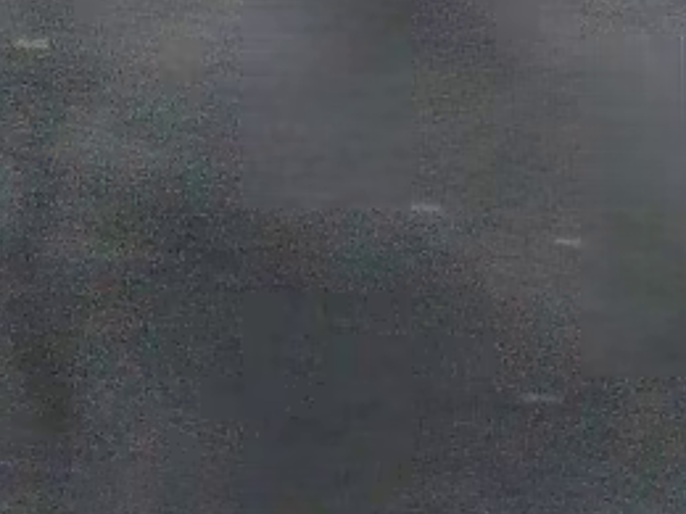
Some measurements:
Input: What's the camera depth reading for the point at (397, 243)? In millimetres, please.
Output: 143 millimeters
Input: Depth reading at the point at (149, 175)? In millimetres, please.
Output: 146 millimeters
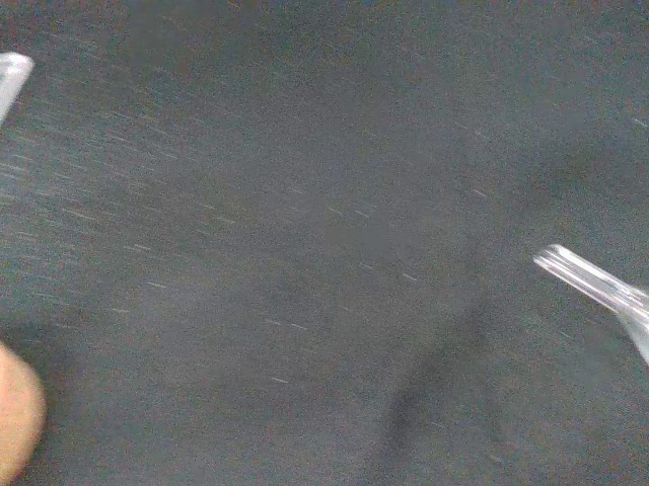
Input: What's the camera depth reading for the point at (399, 459)? In millimetres, please.
Output: 236 millimeters
Input: Depth reading at the point at (325, 273)? In millimetres, please.
Output: 294 millimeters
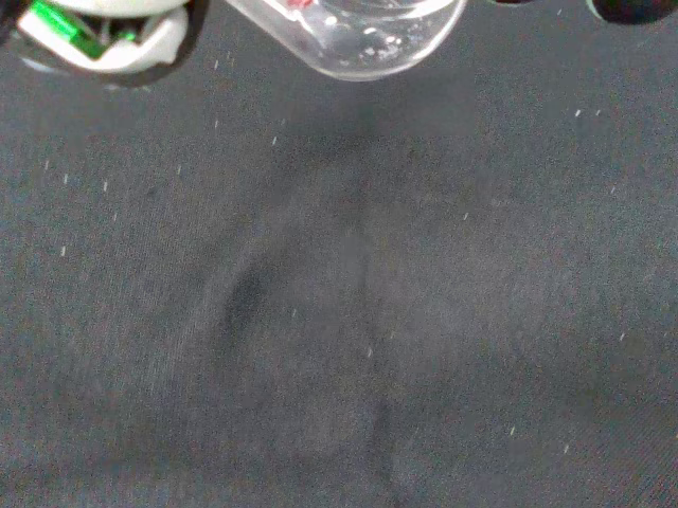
Input: What's the camera depth reading for the point at (340, 416)? In millimetres, please.
Output: 161 millimeters
Input: Depth reading at the point at (592, 336)? In millimetres, please.
Output: 181 millimeters
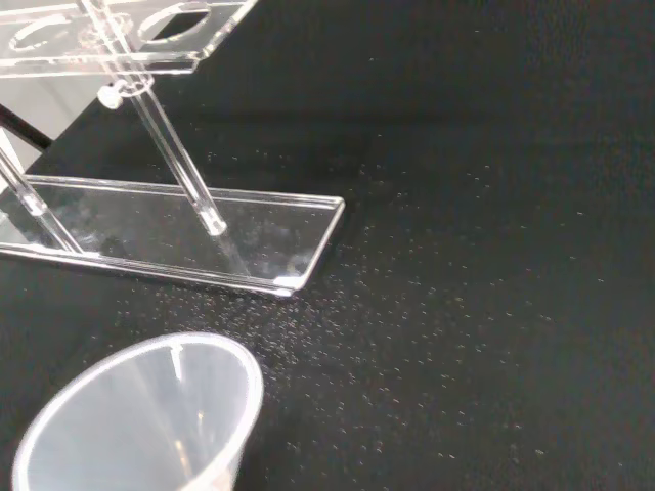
Input: What's the camera depth reading for the point at (612, 426)? In millimetres, please.
Output: 330 millimeters
Input: Depth reading at the point at (16, 392)? In millimetres, please.
Output: 463 millimeters
